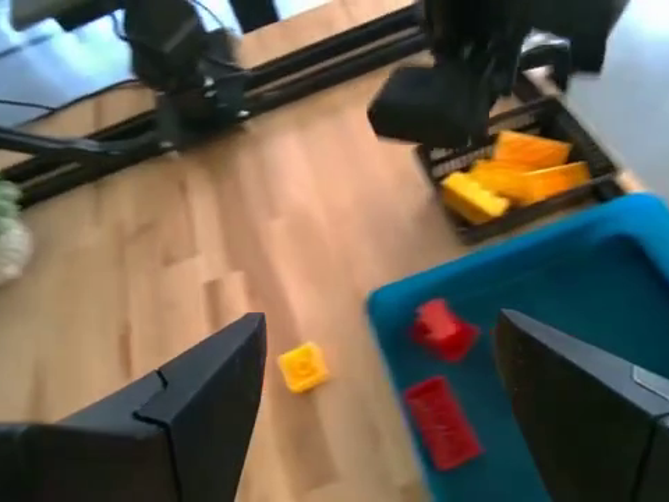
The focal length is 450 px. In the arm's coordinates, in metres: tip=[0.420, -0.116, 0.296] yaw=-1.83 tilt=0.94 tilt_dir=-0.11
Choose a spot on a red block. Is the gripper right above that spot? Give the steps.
Red block: at (439, 419)
Where the gripper would land: (432, 475)
Gap right in the image: about 0.010 m
Gap up in the image: about 0.040 m
Image right, in the arm's axes = (cos(yaw), sin(yaw)) = (cos(-1.83), sin(-1.83)) = (-0.256, -0.967)
Image up, in the arm's axes = (-sin(yaw), cos(yaw)) = (0.967, -0.256)
Move = gap right * image right + gap up * image up = 0.010 * (-0.256, -0.967) + 0.040 * (0.967, -0.256) = (0.036, -0.020) m
New position = tip + move = (0.420, -0.116) + (0.036, -0.020) = (0.456, -0.136) m
Distance to move = sqrt(0.036^2 + (-0.020)^2) = 0.041 m
Lined up (within 0.02 m)? 0.041 >= 0.02, so no
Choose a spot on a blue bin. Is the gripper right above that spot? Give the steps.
Blue bin: at (609, 274)
Where the gripper would land: (432, 475)
Gap right in the image: about 0.176 m
Gap up in the image: about 0.162 m
Image right, in the arm's axes = (cos(yaw), sin(yaw)) = (cos(-1.83), sin(-1.83)) = (-0.256, -0.967)
Image up, in the arm's axes = (-sin(yaw), cos(yaw)) = (0.967, -0.256)
Move = gap right * image right + gap up * image up = 0.176 * (-0.256, -0.967) + 0.162 * (0.967, -0.256) = (0.112, -0.212) m
New position = tip + move = (0.420, -0.116) + (0.112, -0.212) = (0.532, -0.328) m
Distance to move = sqrt(0.112^2 + (-0.212)^2) = 0.240 m
Lined up (within 0.02 m)? 0.240 >= 0.02, so no
